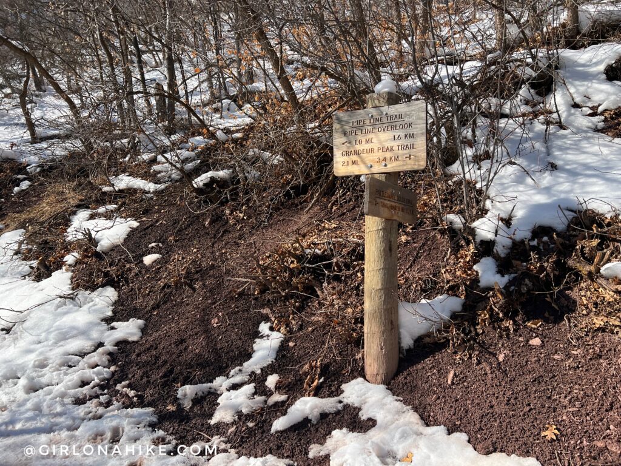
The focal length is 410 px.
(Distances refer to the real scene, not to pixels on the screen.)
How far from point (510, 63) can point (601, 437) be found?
4639mm

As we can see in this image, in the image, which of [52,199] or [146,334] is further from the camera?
[52,199]

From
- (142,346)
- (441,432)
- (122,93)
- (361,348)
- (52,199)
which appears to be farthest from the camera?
(52,199)

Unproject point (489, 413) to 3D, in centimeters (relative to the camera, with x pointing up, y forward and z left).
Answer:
(-124, 283, -123)

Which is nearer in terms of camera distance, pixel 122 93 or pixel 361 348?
pixel 361 348

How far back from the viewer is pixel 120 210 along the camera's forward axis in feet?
22.4

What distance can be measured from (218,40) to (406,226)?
398 cm

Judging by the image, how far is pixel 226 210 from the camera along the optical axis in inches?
244

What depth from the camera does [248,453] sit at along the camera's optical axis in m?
2.90

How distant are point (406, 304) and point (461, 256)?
783mm

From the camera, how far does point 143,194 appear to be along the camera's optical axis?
7.04m

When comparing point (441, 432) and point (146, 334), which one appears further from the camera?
point (146, 334)

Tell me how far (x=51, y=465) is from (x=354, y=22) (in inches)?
188

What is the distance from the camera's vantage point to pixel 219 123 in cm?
827

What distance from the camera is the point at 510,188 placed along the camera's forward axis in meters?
4.35

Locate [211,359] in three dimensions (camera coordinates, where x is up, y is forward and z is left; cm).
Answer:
(-119, 387, 93)

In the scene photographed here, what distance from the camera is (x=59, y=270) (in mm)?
5641

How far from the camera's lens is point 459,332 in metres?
3.41

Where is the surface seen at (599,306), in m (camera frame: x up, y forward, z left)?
(-0.57, 3.23, -2.26)

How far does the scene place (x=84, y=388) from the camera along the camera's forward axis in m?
3.68

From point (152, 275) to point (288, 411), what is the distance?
293 cm

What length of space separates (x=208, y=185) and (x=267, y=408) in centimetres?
406

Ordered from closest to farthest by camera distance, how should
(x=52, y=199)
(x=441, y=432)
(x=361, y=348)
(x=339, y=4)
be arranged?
(x=441, y=432), (x=361, y=348), (x=339, y=4), (x=52, y=199)
